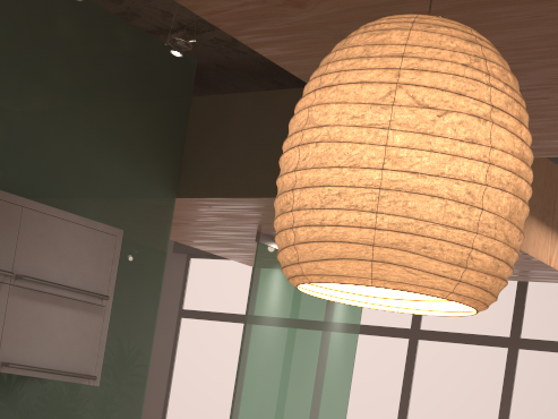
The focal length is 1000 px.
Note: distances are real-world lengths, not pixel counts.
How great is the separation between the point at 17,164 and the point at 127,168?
2.33ft

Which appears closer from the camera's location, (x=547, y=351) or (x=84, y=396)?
(x=84, y=396)

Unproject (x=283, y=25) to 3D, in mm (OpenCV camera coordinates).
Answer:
(16, -590, 3392)

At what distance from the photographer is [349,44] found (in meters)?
1.61

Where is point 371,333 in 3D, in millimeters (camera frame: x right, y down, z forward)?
(915, 1214, 9780)

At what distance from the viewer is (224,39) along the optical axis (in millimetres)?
5368

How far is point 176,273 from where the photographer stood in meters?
11.5

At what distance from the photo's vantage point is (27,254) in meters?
4.31

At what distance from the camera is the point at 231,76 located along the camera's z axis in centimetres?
594

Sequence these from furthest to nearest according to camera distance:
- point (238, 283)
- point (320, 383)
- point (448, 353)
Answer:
1. point (238, 283)
2. point (448, 353)
3. point (320, 383)

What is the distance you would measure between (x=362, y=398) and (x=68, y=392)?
5.14 metres

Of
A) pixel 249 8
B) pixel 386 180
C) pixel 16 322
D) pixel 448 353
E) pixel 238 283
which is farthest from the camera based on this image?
pixel 238 283

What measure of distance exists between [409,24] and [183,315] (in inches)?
389

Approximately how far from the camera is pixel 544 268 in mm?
6015

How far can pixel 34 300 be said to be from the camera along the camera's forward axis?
4.33 m

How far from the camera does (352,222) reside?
1475 mm

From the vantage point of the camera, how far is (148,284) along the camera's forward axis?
5.44 metres

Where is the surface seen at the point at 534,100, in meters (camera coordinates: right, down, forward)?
(0.92, -0.39, 3.71)

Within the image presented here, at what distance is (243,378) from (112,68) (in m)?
2.06

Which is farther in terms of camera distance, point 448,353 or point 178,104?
point 448,353

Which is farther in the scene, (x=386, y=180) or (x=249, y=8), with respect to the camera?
(x=249, y=8)

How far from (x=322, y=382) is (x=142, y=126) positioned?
2.38m

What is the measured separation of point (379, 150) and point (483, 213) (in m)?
0.18
